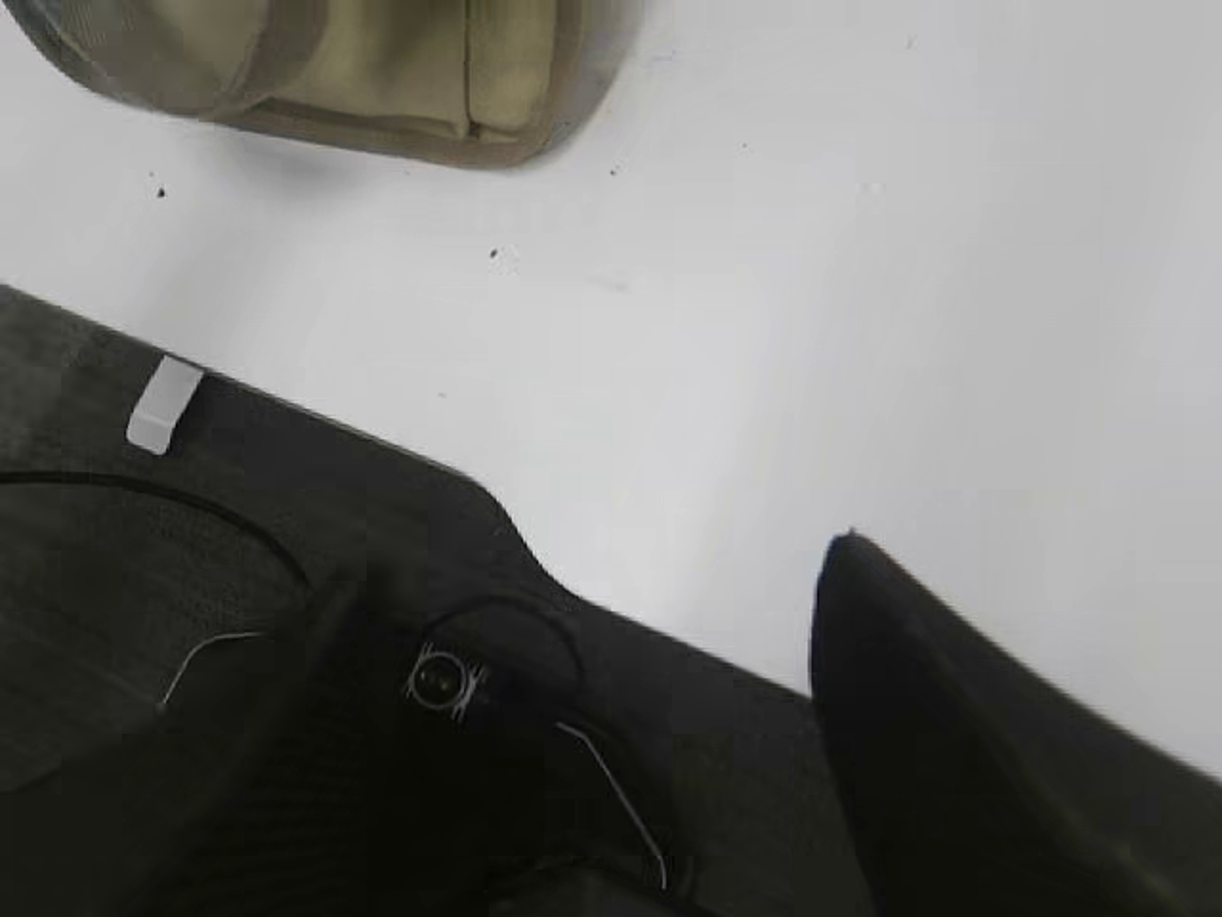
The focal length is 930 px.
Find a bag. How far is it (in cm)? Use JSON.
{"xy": [443, 81], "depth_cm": 34.6}
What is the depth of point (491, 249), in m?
0.360
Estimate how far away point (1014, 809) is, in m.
0.068
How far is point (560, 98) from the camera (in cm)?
34.6
